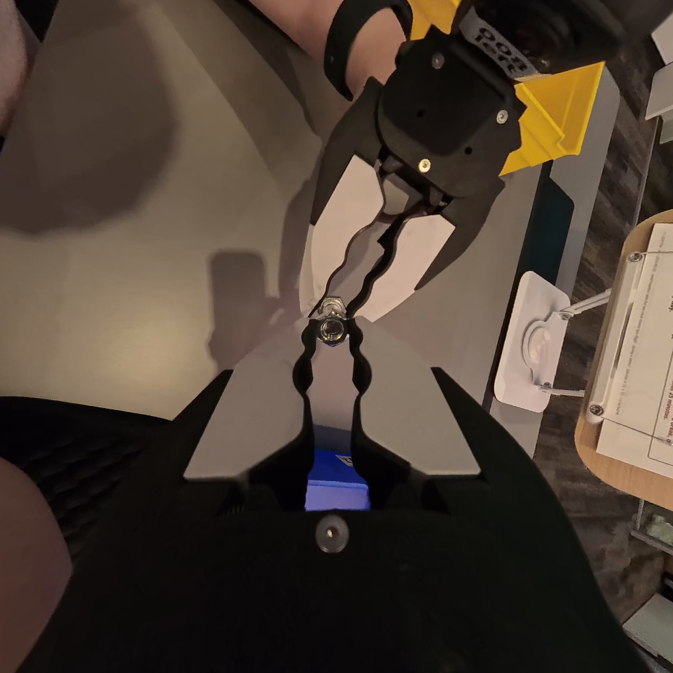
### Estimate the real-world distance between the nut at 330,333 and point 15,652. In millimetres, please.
226 millimetres

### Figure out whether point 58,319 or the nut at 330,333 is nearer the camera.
the nut at 330,333

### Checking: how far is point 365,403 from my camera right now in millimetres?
82 millimetres

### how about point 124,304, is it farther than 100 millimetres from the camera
yes

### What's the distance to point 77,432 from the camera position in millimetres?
213 millimetres

